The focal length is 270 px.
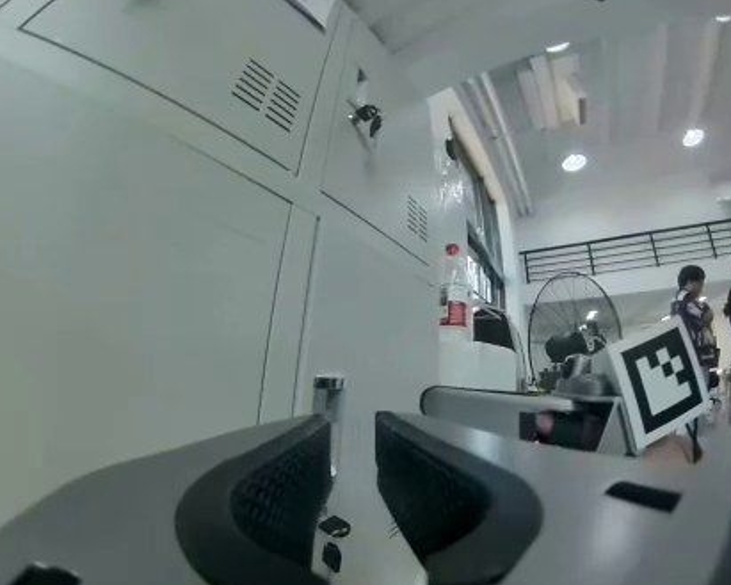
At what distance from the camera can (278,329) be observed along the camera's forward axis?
0.690 feet

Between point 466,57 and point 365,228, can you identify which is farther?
point 466,57

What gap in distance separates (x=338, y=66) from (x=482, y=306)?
81.82 inches

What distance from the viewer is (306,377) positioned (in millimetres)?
229

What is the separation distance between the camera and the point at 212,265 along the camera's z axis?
168 mm

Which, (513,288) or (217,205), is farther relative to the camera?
(513,288)

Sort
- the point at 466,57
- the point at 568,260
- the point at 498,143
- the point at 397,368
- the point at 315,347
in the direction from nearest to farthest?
the point at 315,347
the point at 397,368
the point at 466,57
the point at 498,143
the point at 568,260

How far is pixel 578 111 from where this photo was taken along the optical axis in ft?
10.740

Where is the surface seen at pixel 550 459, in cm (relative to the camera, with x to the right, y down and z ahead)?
(5.5, 4.9, 6.3)

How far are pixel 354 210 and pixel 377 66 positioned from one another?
0.937ft

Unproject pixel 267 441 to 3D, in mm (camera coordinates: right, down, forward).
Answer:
(-33, 51, 81)

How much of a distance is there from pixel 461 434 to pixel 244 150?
23.1 centimetres

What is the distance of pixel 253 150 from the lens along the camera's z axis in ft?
0.629

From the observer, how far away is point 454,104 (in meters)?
3.298

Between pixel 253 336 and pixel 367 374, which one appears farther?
pixel 367 374

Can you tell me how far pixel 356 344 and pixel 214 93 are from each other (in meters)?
0.267

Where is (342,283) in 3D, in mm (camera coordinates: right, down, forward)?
(-24, -9, 279)

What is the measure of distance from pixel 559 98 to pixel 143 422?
18.130 ft

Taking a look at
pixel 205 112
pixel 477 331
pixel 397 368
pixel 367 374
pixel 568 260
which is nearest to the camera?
pixel 205 112

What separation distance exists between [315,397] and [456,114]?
447.0 centimetres

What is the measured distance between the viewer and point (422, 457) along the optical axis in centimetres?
8.0

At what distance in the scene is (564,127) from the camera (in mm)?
3623

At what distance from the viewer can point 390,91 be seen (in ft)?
1.270
